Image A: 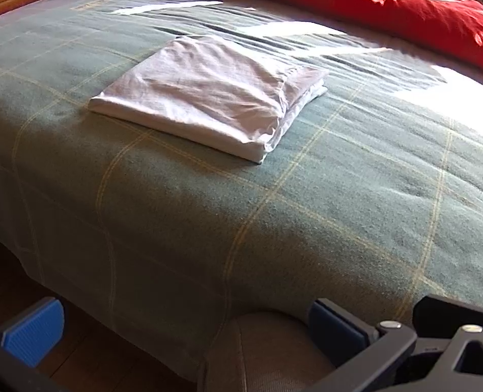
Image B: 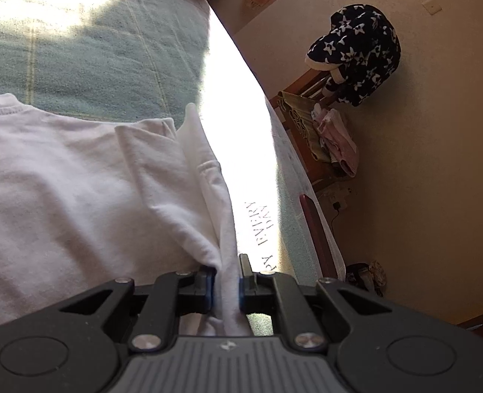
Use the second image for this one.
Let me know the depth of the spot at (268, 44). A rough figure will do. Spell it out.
one hundred forty-eight centimetres
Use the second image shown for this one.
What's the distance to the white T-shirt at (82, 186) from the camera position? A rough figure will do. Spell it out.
sixteen centimetres
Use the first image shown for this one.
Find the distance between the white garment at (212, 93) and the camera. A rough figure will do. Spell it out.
forty-nine centimetres
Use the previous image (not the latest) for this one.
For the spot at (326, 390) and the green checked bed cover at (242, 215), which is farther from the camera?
the green checked bed cover at (242, 215)
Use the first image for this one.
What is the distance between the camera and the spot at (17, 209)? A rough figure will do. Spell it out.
fifty centimetres
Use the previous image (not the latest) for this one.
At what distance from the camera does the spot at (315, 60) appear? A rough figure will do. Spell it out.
sixty-three centimetres
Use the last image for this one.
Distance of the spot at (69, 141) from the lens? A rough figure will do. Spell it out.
seventeen centimetres
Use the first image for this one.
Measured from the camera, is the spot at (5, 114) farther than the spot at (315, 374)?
yes
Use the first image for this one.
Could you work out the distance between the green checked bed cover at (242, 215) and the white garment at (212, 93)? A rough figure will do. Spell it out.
twenty centimetres
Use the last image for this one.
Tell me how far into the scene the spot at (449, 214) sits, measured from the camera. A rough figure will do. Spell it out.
one hundred four centimetres
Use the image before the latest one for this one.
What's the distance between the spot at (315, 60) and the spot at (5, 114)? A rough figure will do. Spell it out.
fifty-one centimetres
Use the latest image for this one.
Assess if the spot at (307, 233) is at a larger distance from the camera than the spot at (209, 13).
no
